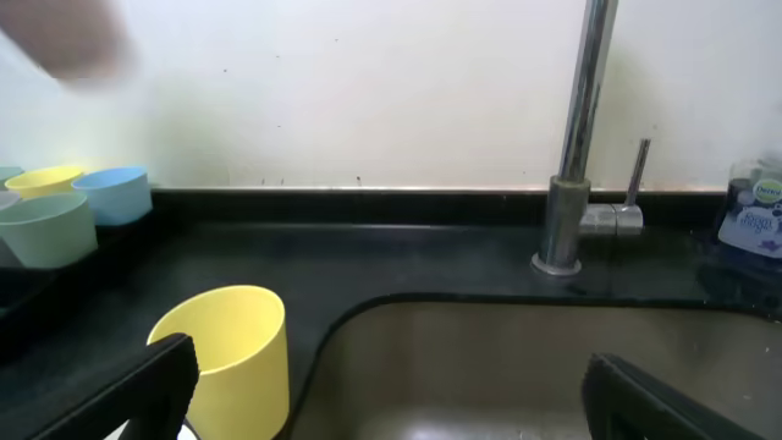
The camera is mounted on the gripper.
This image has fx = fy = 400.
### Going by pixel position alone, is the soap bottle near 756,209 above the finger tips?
Yes.

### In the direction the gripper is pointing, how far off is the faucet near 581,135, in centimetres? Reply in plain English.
The fingertips would come level with the faucet near 581,135 after a forward move of 25.1 cm.

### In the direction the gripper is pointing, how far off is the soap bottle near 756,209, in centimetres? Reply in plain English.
The fingertips would come level with the soap bottle near 756,209 after a forward move of 24.9 cm.

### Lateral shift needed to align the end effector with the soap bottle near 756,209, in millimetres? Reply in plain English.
The lateral move that lines the hand up with the soap bottle near 756,209 is 305 mm right.

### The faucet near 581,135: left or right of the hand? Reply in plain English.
With respect to the fingers, the faucet near 581,135 is located on the right.

